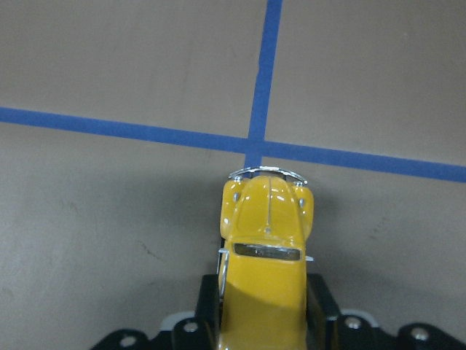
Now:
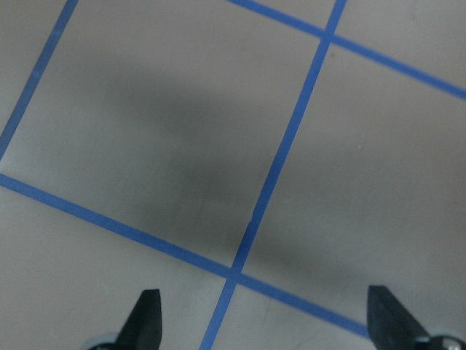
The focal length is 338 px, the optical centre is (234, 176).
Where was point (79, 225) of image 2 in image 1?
[48, 107]
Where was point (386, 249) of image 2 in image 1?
out of view
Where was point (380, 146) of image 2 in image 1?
out of view
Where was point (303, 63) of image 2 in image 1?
out of view
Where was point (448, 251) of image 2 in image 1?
out of view
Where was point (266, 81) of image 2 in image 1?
out of view
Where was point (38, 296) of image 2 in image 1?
[9, 223]
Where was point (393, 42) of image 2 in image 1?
out of view
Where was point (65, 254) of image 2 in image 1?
[36, 151]
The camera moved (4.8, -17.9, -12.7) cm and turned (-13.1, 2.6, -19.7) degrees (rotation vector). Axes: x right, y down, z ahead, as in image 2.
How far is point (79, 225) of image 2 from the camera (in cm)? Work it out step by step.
Same point in image 1: (48, 107)
Lens distortion: small
Without the rotation = (48, 107) rotated by (13.1, -2.6, 19.7) degrees = (60, -53)
Shift in y = -53 − 225 = -278 px
Pixels from centre = -53 − 176 = -229 px
Depth = (focal length × move down − pixels from centre × move ahead) ÷ shift = (338 × (-17.9) − (-229) × (-12.7)) ÷ (-278) = (-6050.2 − 2908.3) ÷ (-278) = -8958.5 ÷ (-278) = 32.2 cm
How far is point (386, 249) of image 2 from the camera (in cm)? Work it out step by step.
Same point in image 1: out of view, so can't triangulate
Depth ≈ 33.6 cm
